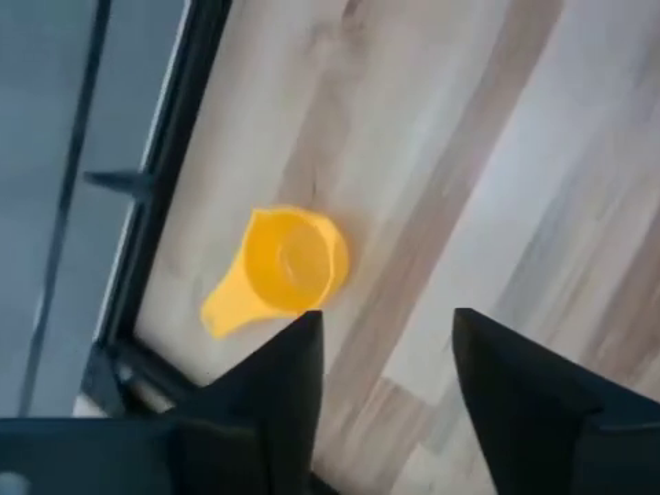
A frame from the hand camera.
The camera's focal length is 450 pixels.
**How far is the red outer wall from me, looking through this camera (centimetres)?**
not found

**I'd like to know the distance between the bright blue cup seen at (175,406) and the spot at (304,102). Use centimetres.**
not in the image

**Give the pixel coordinates of the yellow cup.**
(286,264)

**How far back from the lens is the spot at (228,151) (centimetres)?**
36.3 centimetres

**How far from the spot at (635,458) is the spot at (483,259) (centimetres)?**
23.8 centimetres

